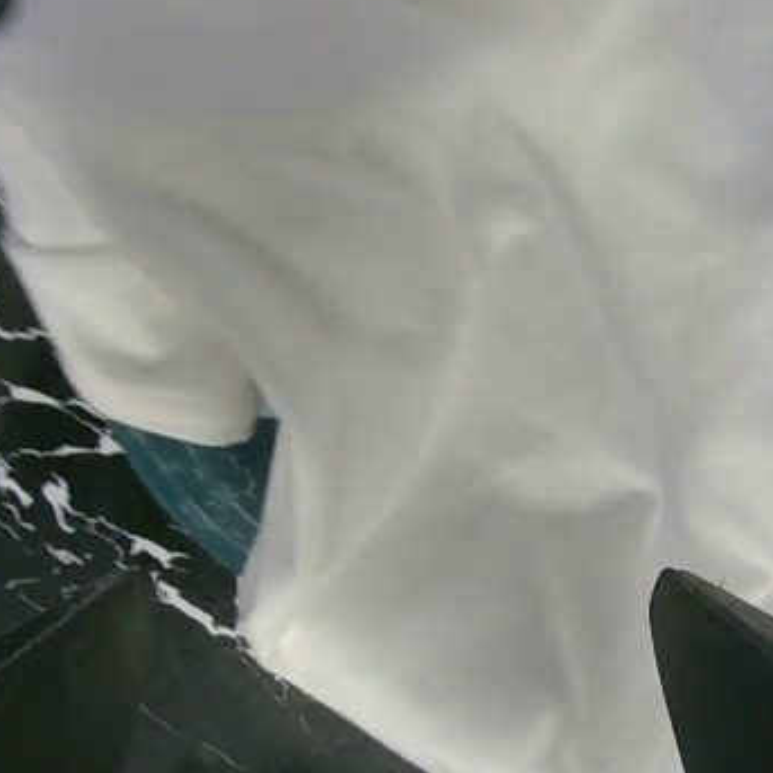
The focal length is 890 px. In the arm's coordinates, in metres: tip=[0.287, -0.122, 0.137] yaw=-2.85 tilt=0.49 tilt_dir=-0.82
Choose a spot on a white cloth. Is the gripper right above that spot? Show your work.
White cloth: at (623, 253)
Where the gripper would land: (460, 459)
Error right in the image ≈ 0.031 m
Error up in the image ≈ 0.045 m
Image right, in the arm's axes = (cos(yaw), sin(yaw)) = (cos(-2.85), sin(-2.85)) = (-0.958, -0.287)
Image up, in the arm's axes = (-sin(yaw), cos(yaw)) = (0.287, -0.958)
Move = error right * image right + error up * image up = 0.031 * (-0.958, -0.287) + 0.045 * (0.287, -0.958) = (-0.017, -0.052) m
Goal = tip + move = (0.287, -0.122) + (-0.017, -0.052) = (0.270, -0.174) m
Length of the move = sqrt((-0.017)^2 + (-0.052)^2) = 0.055 m
Lined up (within 0.02 m)? 0.055 >= 0.02, so no
